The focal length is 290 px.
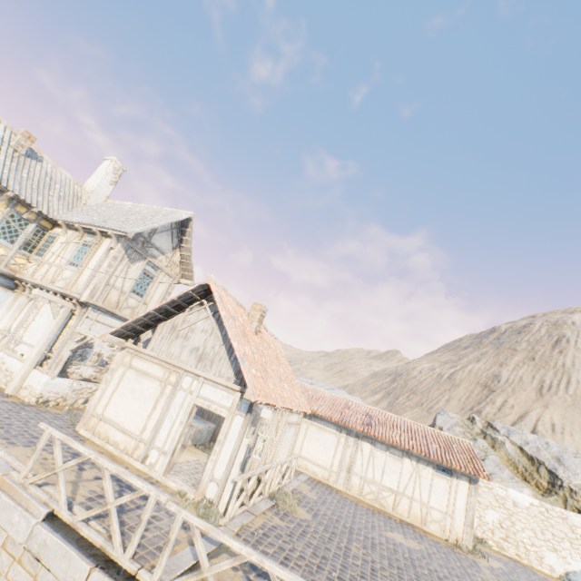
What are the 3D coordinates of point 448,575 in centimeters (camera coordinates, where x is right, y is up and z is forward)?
(511, -918, 937)

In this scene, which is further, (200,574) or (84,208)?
(84,208)

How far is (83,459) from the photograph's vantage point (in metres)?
5.47

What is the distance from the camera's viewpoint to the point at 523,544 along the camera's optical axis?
1456 cm

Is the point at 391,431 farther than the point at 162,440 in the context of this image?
Yes

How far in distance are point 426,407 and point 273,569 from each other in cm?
5475

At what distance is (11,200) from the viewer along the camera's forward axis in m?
12.4

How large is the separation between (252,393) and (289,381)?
18.4 ft

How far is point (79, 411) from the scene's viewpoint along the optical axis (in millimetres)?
11648

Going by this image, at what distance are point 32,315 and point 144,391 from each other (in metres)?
7.46

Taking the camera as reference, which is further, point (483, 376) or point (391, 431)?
point (483, 376)

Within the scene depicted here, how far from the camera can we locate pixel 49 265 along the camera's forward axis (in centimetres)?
1284

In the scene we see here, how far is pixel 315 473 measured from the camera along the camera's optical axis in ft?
50.3

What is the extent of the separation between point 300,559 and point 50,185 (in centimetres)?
1831

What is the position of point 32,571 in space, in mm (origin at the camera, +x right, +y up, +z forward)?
(-4247, -4621, 4777)

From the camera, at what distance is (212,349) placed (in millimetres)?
9492

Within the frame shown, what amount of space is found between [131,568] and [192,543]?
1.80 meters

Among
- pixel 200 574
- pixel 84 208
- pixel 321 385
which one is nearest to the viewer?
pixel 200 574

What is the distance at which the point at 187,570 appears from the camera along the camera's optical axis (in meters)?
5.19

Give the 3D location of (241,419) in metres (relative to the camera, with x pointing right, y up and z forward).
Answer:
(-1.44, -3.76, 8.45)

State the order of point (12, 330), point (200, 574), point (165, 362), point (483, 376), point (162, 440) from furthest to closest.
point (483, 376), point (12, 330), point (165, 362), point (162, 440), point (200, 574)

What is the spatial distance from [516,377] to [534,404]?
822 centimetres

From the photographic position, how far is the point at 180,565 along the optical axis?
518 centimetres
